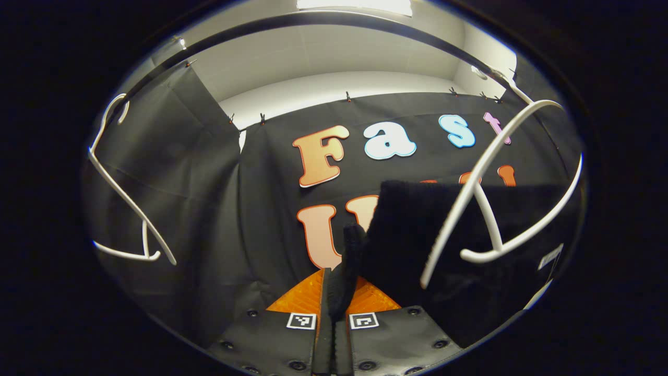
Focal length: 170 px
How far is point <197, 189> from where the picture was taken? That's 51.7 cm.
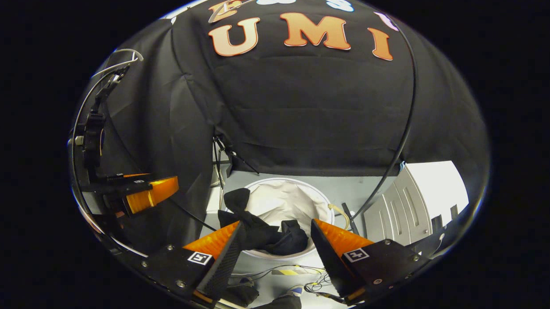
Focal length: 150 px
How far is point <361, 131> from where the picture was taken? That's 84.0 cm.
